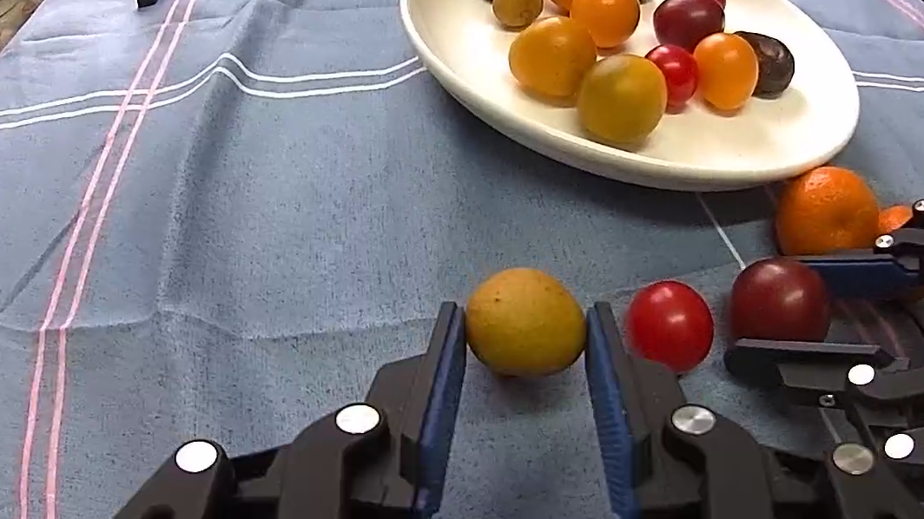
**gripper aperture needed for the yellow fruit located at (524,323) in centimetres? Digits only.**
2.7

**Length of the straight line joining the yellow fruit located at (524,323) and the plate located at (809,129) in centimetres? Digits only.**
20.7

**From this vantage point, how far off is the plate located at (809,129) in centimetres? Digits only.**
24.6

